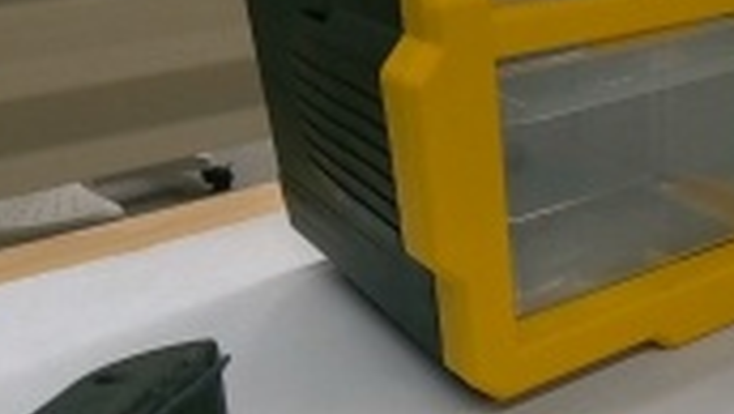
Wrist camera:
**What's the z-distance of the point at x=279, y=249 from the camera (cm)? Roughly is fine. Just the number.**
42

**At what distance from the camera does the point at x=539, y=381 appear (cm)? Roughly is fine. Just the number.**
28

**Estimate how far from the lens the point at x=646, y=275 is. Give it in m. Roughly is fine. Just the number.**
0.30

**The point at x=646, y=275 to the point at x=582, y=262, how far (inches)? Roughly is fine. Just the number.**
1

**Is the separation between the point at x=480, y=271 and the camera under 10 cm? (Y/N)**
N

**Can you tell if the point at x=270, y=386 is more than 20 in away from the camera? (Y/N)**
N

